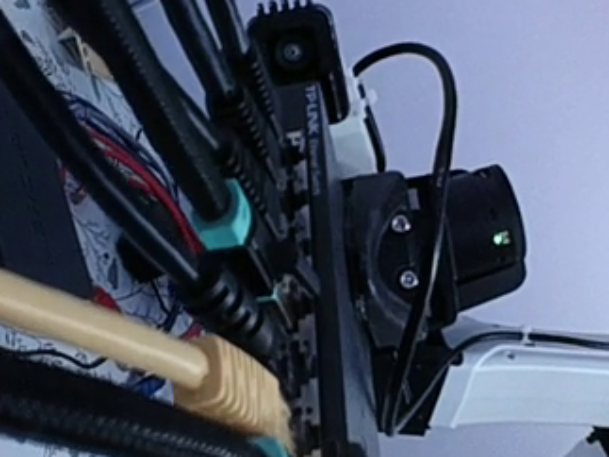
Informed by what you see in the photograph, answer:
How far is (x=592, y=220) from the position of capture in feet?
2.39

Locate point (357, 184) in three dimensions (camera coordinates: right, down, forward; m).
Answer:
(0.019, -0.016, 0.232)

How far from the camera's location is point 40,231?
38.5 cm

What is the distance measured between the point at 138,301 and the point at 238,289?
468mm

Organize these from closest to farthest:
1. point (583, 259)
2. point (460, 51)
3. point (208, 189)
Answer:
1. point (208, 189)
2. point (583, 259)
3. point (460, 51)

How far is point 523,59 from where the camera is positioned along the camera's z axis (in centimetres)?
76.7

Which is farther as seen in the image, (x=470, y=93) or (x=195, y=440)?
(x=470, y=93)

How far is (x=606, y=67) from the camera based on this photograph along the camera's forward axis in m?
0.75

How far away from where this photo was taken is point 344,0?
2.682ft

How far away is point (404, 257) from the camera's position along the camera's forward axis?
228 mm

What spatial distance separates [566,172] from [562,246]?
0.09 meters

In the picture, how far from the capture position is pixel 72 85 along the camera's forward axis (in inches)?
22.04

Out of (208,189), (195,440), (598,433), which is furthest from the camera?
(598,433)

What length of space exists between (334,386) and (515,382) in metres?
0.29

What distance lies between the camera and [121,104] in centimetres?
66.8

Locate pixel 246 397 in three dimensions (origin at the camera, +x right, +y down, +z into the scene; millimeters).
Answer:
(-7, 21, 80)

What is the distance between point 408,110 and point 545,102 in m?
0.18

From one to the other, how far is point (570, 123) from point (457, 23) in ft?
0.64

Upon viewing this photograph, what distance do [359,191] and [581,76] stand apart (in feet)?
2.12

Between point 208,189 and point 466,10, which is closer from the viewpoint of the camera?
point 208,189

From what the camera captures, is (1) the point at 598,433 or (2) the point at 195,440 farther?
(1) the point at 598,433

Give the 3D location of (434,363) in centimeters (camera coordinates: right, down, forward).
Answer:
(7.3, 7.7, 35.3)

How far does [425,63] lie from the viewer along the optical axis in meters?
0.78
